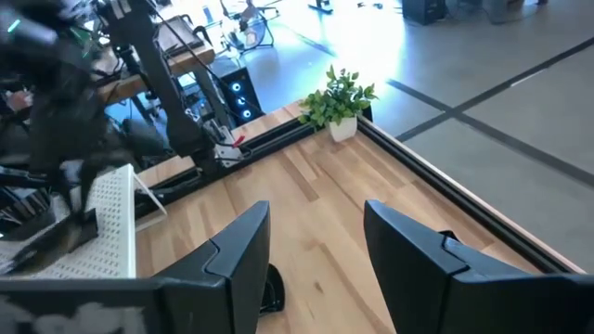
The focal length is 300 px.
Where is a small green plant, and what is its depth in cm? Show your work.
Position in the image: (335, 105)
Endpoints: (317, 126), (359, 76)
Span in the image = √((359 − 317)² + (126 − 76)²) = 65 px
Physical span ≈ 14.8 cm
Distance = focal length × physical span ÷ span in the image = 300 × 14.8 ÷ 65 = 68.3 cm
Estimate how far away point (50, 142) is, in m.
0.311
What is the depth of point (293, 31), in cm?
409.5
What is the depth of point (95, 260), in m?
0.419
